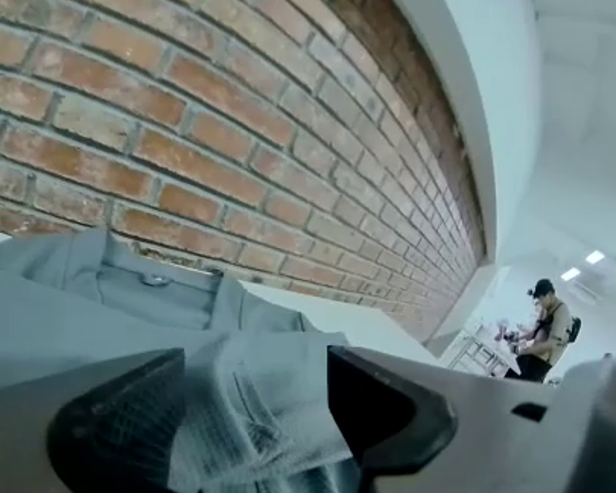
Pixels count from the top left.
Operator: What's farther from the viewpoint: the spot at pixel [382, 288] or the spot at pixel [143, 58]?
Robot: The spot at pixel [382, 288].
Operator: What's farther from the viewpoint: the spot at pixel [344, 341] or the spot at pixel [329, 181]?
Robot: The spot at pixel [329, 181].
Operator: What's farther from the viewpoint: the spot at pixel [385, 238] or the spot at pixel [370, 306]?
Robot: The spot at pixel [370, 306].
